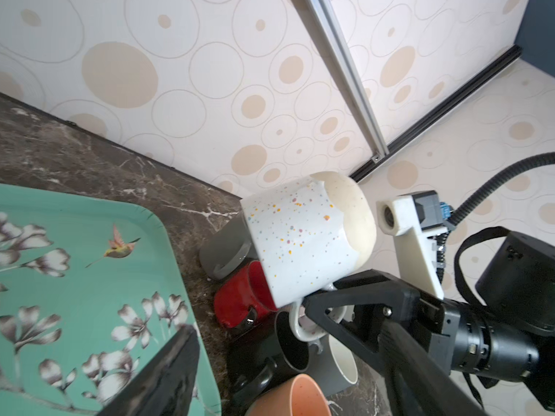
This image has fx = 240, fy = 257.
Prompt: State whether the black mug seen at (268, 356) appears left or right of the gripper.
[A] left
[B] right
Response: [A] left

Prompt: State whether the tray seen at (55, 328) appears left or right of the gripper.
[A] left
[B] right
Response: [A] left

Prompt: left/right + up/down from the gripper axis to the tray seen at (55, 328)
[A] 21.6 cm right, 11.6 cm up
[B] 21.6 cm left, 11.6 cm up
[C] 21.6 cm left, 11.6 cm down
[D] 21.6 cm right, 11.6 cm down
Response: [C] 21.6 cm left, 11.6 cm down

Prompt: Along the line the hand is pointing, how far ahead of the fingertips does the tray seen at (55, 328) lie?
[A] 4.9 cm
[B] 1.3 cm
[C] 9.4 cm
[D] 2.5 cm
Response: [C] 9.4 cm

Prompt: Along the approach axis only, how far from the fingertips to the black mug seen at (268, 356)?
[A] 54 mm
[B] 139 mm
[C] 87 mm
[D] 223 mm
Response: [B] 139 mm

